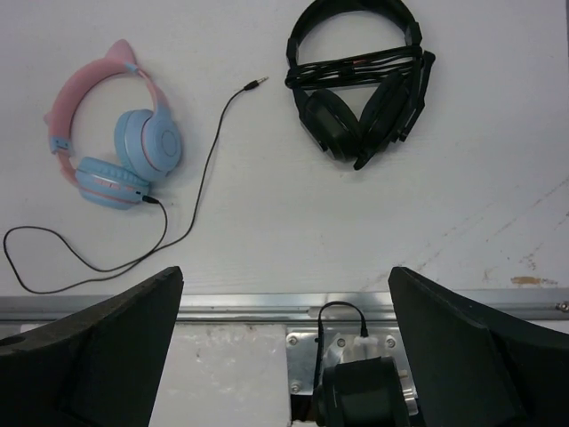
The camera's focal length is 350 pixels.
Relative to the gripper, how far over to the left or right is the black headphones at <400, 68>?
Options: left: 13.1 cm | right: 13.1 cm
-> right: 13.1 cm
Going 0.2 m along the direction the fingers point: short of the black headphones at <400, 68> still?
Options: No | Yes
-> Yes
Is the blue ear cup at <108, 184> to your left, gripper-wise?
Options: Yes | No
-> Yes
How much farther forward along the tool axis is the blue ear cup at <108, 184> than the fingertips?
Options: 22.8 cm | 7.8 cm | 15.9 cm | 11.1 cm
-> 22.8 cm
